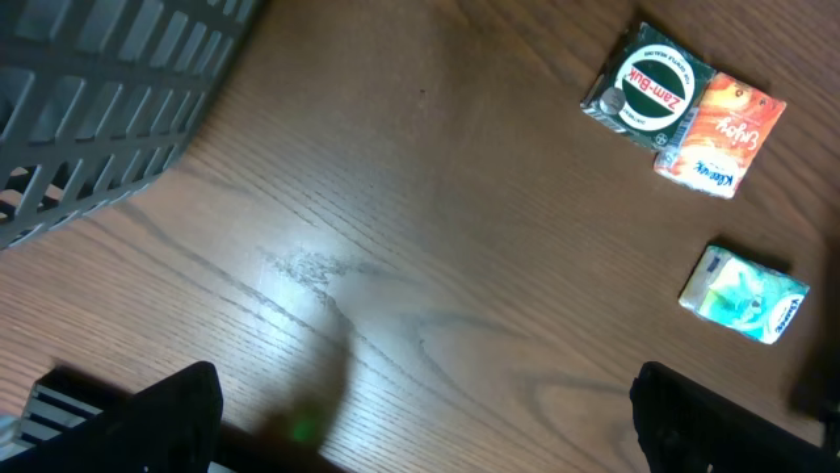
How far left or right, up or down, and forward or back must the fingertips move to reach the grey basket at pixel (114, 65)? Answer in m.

0.121 m left, 0.060 m up, 0.108 m forward.

